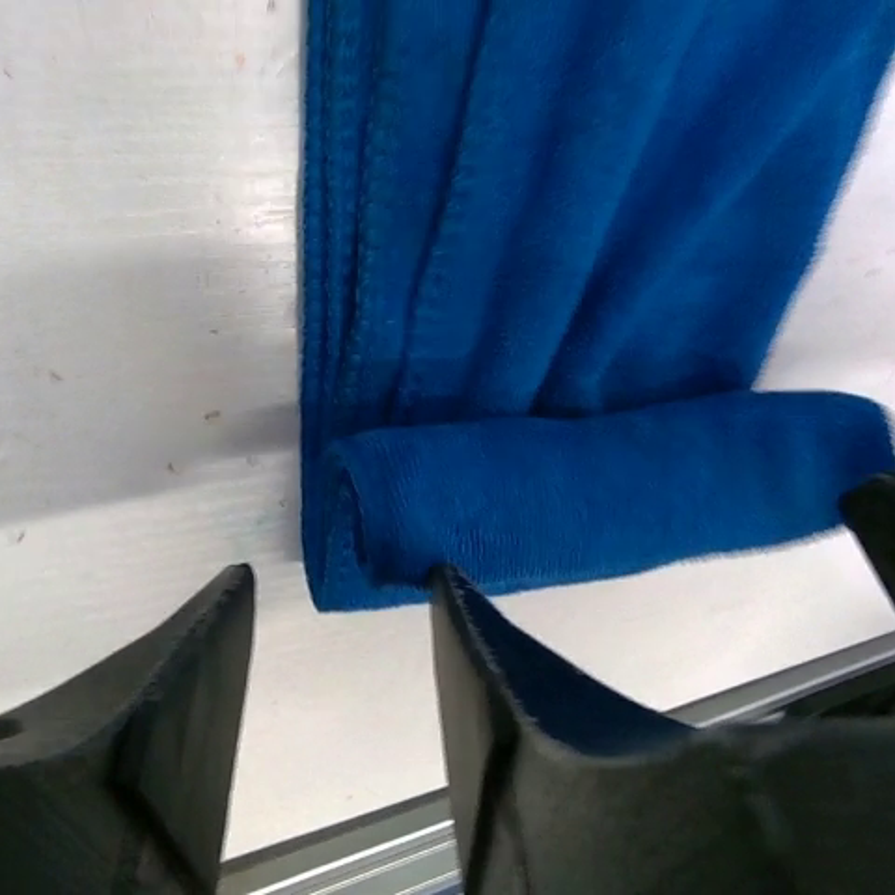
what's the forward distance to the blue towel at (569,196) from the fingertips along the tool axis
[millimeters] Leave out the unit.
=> 61
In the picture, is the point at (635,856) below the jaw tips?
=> yes
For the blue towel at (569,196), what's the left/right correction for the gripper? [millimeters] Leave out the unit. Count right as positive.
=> +47
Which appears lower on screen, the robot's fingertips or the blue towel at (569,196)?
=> the robot's fingertips
